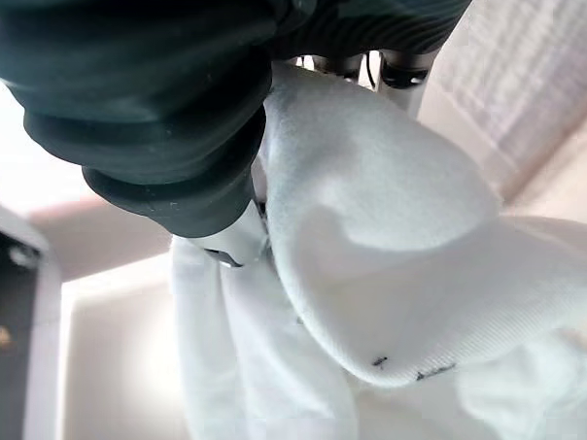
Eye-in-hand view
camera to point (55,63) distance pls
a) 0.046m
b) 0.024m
a)

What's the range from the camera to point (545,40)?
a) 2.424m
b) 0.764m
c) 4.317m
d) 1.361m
b)

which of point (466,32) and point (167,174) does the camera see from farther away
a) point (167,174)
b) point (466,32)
b)

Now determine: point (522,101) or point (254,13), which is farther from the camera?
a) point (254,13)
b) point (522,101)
b)

